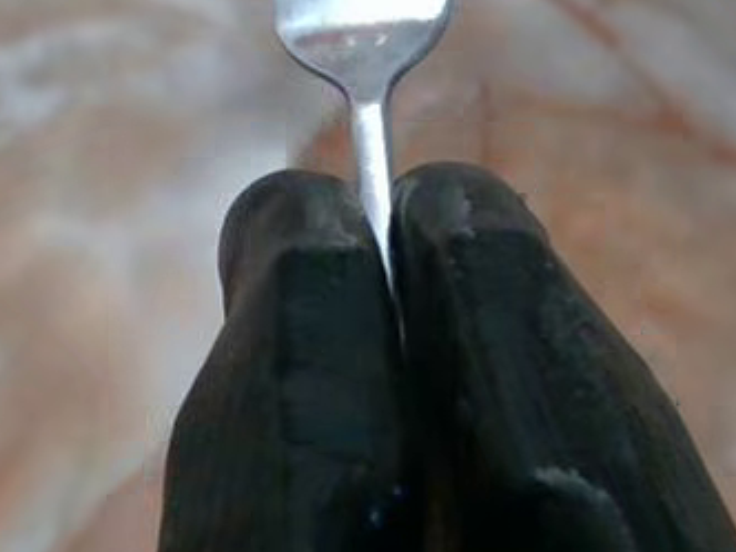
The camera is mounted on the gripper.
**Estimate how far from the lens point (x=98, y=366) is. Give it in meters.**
0.159 meters

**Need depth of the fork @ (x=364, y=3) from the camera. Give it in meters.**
0.113 meters

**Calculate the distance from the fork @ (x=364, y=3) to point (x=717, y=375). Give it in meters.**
0.102 meters

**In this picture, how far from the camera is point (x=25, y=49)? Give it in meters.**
0.200 meters

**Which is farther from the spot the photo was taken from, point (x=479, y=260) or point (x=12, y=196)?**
Point (x=12, y=196)

